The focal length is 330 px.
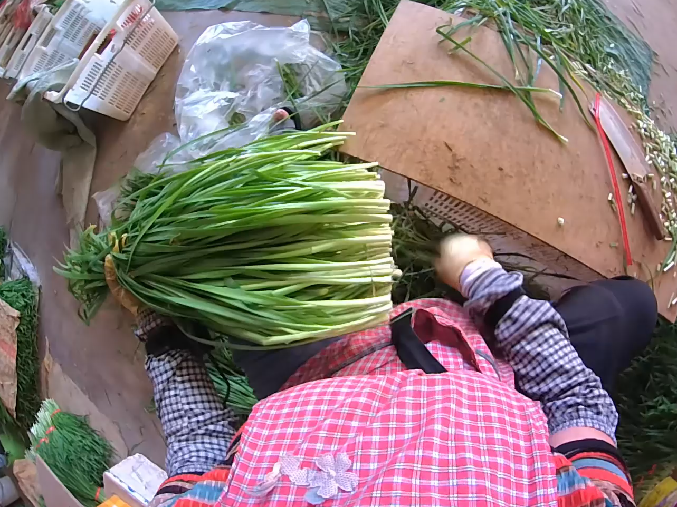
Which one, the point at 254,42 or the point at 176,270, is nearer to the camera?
the point at 176,270

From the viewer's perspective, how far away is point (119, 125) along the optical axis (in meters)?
0.985

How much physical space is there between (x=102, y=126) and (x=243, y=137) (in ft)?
2.495

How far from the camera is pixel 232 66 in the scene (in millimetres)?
912

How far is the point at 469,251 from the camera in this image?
42.9 centimetres

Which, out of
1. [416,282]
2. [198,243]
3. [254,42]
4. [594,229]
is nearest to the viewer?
[198,243]

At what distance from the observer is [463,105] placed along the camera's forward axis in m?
0.440

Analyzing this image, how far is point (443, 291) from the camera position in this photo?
0.649 metres

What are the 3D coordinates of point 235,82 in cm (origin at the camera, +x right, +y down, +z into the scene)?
(-33.9, -56.6, 92.0)

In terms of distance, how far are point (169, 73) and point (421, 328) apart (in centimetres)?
122.2

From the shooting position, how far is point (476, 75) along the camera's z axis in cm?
43.4

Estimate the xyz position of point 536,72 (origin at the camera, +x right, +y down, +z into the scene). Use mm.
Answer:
(343, -322, 422)

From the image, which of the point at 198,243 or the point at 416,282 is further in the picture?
the point at 416,282

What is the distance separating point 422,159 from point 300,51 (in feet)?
1.920

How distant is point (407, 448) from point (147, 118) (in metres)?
1.275

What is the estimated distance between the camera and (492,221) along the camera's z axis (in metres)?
0.547

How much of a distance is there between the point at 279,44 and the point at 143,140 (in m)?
0.606

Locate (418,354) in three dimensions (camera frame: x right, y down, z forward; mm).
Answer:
(81, 101, 307)

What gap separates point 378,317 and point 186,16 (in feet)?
4.725

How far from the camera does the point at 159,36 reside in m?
0.846

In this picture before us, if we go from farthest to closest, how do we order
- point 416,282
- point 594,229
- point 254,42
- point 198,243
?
point 254,42, point 416,282, point 594,229, point 198,243

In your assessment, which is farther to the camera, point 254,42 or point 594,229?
point 254,42

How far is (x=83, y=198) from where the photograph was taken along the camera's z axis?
0.978m
